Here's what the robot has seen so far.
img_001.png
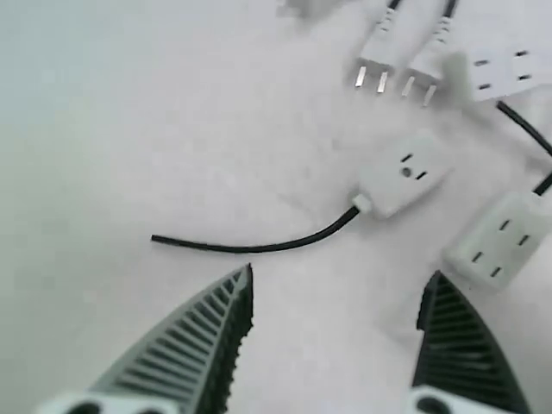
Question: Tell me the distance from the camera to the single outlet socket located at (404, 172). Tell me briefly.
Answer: The depth is 21.5 centimetres.

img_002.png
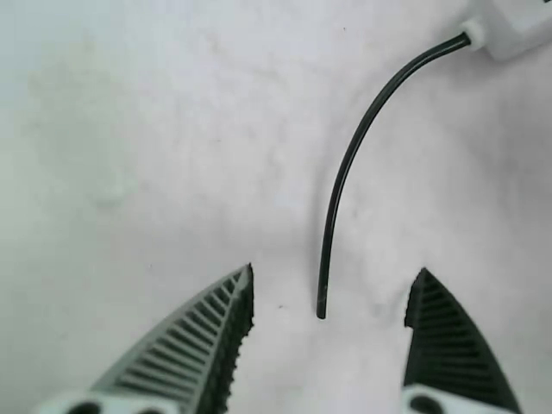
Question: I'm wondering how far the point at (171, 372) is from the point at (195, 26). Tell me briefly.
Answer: Close to 14.0 centimetres.

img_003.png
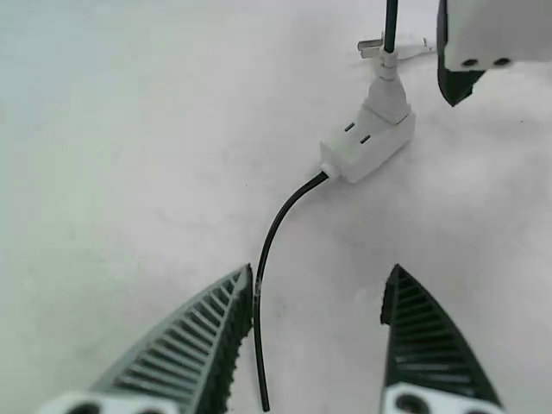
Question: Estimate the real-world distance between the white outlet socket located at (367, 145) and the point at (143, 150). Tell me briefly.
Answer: My estimate is 14.5 centimetres.

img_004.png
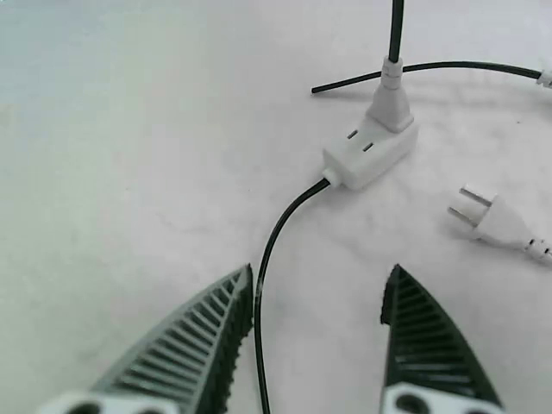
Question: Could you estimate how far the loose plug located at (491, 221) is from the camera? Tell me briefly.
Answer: It's 19.1 centimetres away.

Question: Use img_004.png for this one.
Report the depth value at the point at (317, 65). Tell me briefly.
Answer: Roughly 25.4 centimetres.

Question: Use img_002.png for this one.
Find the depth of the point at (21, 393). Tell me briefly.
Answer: Depth: 17.3 centimetres.

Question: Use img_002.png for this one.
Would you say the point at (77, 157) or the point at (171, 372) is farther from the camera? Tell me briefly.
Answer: The point at (77, 157) is deeper.

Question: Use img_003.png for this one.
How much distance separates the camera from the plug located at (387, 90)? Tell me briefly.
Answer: 18.9 centimetres, roughly.

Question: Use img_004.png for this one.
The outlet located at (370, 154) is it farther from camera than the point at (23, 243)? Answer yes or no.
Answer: No

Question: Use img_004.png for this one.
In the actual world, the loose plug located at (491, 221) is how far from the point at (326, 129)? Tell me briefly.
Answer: Around 10.1 centimetres.

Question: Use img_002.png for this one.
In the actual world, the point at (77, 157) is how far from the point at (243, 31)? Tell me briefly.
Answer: Best guess: 9.1 centimetres.

